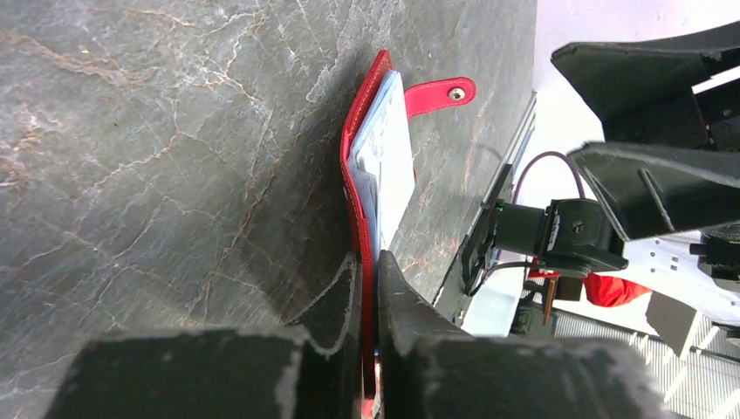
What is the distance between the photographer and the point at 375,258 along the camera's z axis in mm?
129

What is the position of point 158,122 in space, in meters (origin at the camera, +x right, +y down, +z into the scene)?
(-0.063, -0.025, 0.109)

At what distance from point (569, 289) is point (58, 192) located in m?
3.689

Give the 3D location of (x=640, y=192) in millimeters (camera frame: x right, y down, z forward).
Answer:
(139, -10, 198)

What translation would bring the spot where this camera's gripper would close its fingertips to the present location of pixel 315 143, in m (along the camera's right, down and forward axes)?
(-0.026, -0.049, 0.022)

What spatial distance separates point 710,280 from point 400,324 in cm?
49.3

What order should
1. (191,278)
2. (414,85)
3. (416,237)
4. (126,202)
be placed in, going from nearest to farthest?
(126,202) < (191,278) < (414,85) < (416,237)

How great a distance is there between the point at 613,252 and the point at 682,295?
11.0cm

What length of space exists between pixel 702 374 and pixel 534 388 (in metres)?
5.217

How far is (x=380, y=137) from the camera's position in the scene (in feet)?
0.578

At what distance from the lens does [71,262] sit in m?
0.096

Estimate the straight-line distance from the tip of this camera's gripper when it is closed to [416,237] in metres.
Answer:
0.153

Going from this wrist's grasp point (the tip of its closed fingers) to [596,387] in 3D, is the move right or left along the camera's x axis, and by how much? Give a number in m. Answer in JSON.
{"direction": "right", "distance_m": 0.020}

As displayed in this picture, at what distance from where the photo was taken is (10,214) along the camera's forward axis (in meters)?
0.084

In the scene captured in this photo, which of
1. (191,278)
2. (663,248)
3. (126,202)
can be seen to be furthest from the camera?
(663,248)

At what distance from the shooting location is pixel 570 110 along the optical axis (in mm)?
673

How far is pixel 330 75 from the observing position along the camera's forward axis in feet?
0.563

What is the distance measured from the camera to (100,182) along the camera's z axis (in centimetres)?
9.8

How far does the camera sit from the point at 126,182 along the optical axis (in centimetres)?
10.4

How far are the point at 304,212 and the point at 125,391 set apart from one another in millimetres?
144

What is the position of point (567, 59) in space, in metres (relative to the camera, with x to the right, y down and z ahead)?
(0.107, -0.084, 0.209)

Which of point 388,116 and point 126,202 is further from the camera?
point 388,116

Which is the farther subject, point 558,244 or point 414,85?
point 558,244

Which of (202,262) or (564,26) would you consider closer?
(202,262)

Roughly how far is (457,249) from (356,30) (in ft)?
0.921

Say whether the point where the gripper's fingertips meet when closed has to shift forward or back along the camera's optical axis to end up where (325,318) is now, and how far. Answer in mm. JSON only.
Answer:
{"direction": "back", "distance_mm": 67}

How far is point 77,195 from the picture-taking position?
9.4 centimetres
